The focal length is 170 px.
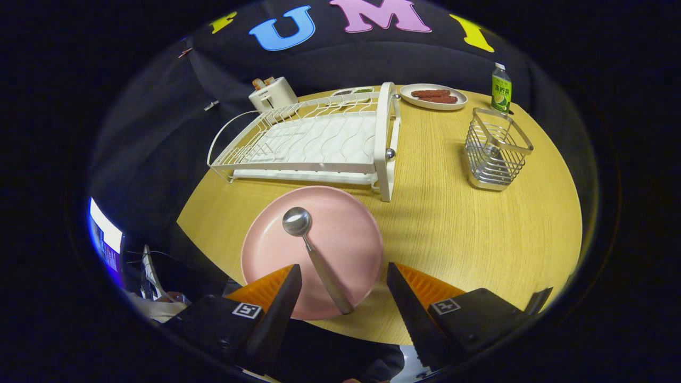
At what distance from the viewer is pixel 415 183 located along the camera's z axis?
237 millimetres

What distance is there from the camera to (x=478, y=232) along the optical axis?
0.17 m

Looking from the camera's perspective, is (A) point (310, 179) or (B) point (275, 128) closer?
(A) point (310, 179)

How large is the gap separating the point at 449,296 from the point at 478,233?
0.448 feet

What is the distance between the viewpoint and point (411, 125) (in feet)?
1.06

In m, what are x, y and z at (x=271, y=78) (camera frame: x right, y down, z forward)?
(-0.268, -0.494, 0.441)

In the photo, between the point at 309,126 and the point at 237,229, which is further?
the point at 309,126

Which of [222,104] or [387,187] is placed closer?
[387,187]

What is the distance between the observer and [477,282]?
129mm

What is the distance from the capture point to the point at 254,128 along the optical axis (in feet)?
1.89

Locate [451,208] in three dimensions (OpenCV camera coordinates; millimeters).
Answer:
(139, 15, 197)

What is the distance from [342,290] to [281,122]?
1.863ft

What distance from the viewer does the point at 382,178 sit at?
182 millimetres

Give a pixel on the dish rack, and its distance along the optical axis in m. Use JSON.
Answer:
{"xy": [319, 141], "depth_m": 0.356}

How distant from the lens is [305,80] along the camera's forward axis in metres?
0.60

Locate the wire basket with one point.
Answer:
[496,149]

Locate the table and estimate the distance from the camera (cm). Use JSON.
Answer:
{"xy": [468, 234], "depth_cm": 16.9}

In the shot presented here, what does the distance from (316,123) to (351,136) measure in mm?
149

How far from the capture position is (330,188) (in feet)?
0.74

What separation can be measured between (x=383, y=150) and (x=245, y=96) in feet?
3.31

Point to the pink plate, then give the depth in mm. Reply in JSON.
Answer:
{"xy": [346, 234], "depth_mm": 208}
